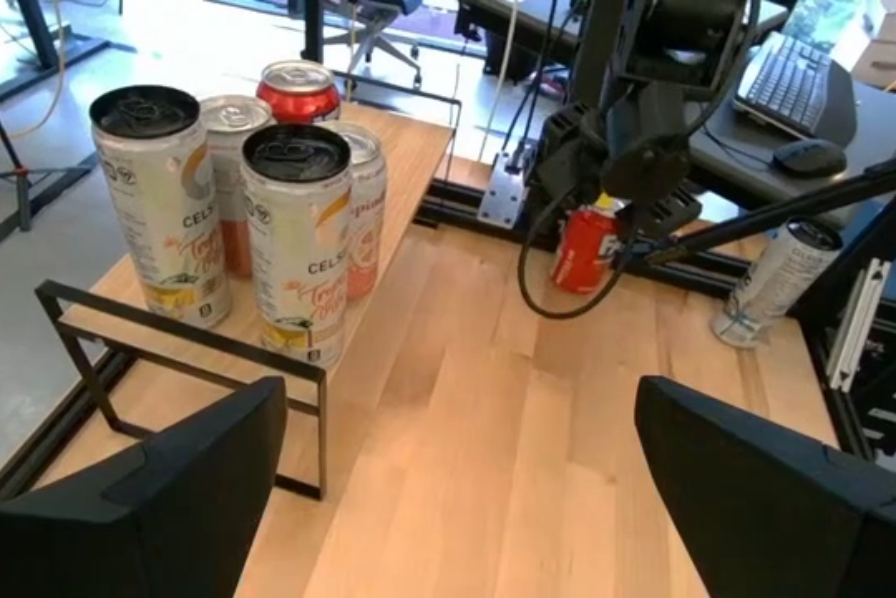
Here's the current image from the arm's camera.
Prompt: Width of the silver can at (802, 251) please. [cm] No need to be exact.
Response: approximately 6 cm

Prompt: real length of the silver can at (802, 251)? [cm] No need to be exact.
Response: approximately 16 cm

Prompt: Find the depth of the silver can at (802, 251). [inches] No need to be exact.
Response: approximately 21 in

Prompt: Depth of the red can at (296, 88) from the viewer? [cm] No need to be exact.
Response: approximately 38 cm

